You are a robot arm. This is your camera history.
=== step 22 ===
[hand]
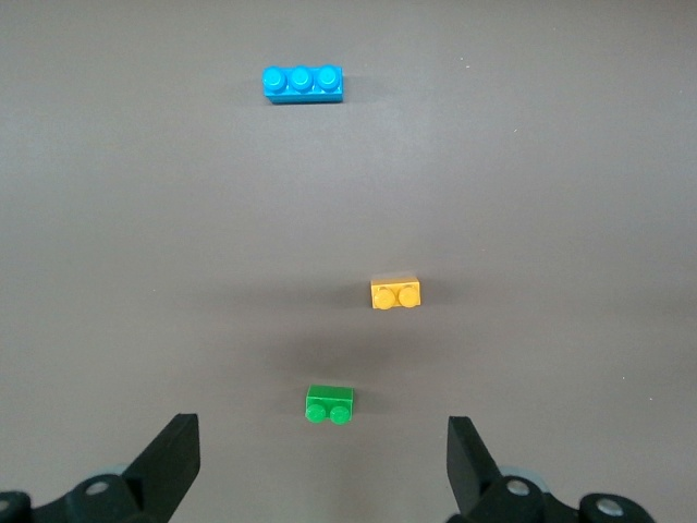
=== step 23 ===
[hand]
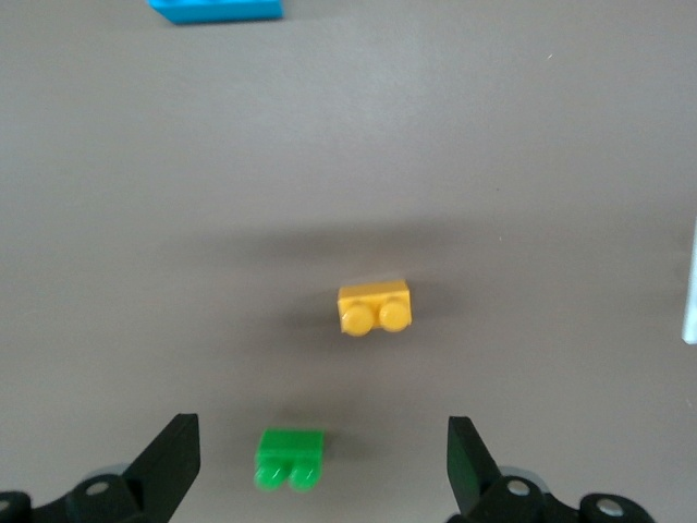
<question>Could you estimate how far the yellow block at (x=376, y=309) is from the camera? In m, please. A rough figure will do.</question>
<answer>I'd estimate 0.37 metres.</answer>
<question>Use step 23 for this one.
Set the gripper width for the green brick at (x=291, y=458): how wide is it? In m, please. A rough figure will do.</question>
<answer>About 0.07 metres, judging by the image.</answer>
